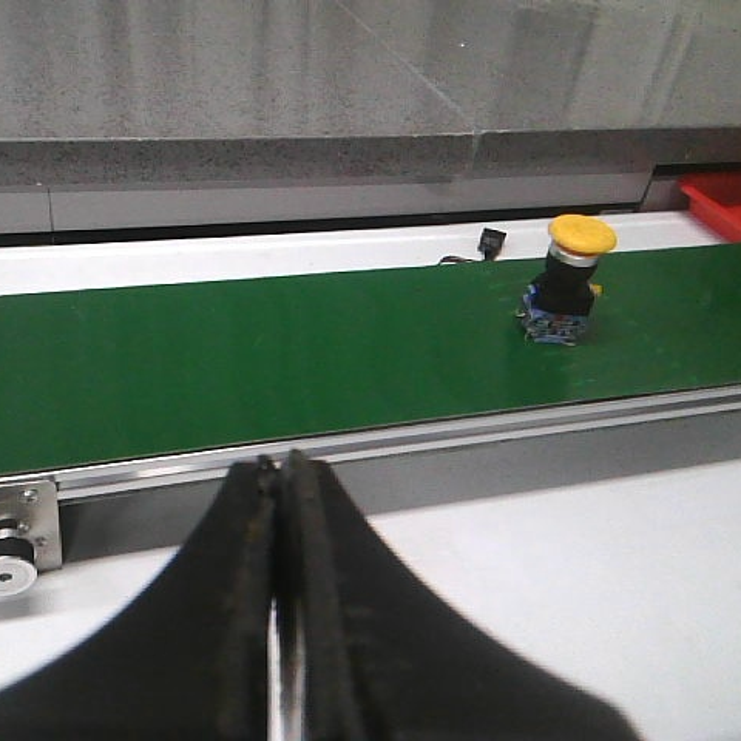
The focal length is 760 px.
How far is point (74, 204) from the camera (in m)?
0.639
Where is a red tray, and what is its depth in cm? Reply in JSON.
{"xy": [730, 201], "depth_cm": 80.1}
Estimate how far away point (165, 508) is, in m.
0.433
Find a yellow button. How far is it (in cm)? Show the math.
Location: (582, 235)
Edge pixels: (551, 234), (615, 234)
Size in the image = 615 − 551 = 64 px
True size ≈ 3.7 cm
Depth = focal length × true size ÷ size in the image = 760 × 3.7 ÷ 64 = 43.9 cm
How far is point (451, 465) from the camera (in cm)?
48.1
